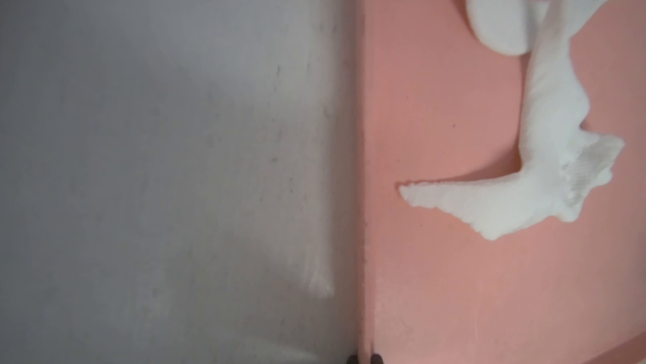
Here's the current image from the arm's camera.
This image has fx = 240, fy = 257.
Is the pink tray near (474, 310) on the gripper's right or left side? Right.
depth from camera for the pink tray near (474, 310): About 113 mm.
